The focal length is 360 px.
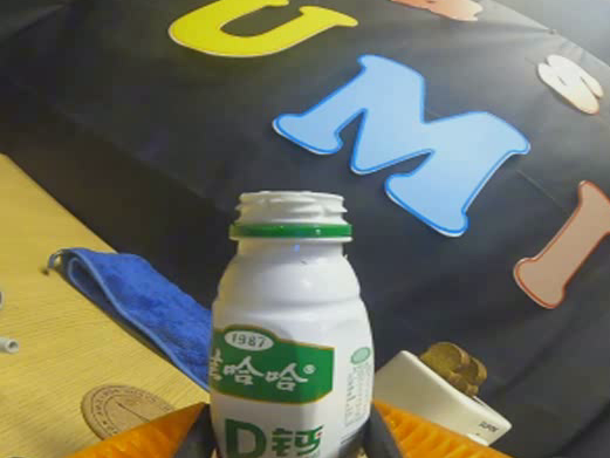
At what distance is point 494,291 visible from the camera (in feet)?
1.682

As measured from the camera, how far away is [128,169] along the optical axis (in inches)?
21.02

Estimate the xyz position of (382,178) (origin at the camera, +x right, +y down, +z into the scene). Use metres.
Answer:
(0.118, -0.090, 0.526)

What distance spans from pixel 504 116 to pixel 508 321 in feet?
1.339

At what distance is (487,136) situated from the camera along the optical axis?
1.731 feet

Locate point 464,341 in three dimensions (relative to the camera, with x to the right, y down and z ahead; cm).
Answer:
(26.6, 19.1, 50.5)

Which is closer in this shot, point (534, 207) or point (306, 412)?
point (306, 412)

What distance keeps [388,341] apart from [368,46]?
56.8cm

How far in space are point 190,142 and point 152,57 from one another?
0.772 feet

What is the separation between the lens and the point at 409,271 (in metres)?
0.519

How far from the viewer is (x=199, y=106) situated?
53.9 centimetres

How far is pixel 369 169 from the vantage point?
52.7cm

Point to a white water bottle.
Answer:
(289, 369)

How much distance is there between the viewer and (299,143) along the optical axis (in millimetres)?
531

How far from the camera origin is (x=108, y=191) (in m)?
0.533

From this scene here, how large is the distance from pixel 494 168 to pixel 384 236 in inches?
9.87

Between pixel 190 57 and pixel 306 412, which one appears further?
pixel 190 57

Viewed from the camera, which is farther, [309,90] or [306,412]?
[309,90]
